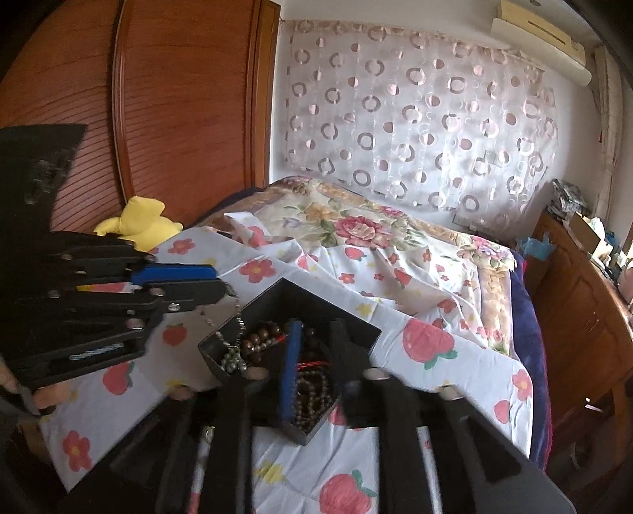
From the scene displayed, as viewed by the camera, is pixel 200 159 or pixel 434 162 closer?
pixel 200 159

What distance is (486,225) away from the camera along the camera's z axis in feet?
5.23

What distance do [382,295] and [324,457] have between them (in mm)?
606

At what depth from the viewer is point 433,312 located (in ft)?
1.81

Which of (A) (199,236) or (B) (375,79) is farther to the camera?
(B) (375,79)

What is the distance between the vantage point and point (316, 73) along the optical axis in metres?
1.55

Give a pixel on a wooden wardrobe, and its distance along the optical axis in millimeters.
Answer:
(170,110), 658 millimeters

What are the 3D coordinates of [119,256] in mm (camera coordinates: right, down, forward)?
(-126, -7, 119)

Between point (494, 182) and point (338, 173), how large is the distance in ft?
4.35

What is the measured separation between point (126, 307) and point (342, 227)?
99.0cm

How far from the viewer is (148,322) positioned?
93 mm

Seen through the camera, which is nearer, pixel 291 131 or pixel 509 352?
pixel 509 352

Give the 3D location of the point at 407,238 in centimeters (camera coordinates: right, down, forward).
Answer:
(40.9, -12.6, 103.0)

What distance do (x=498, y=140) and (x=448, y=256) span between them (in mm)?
1193

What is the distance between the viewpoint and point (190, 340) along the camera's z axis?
10.25 inches

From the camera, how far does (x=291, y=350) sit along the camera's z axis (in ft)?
0.31

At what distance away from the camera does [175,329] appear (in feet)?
0.89

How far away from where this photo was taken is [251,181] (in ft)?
4.29
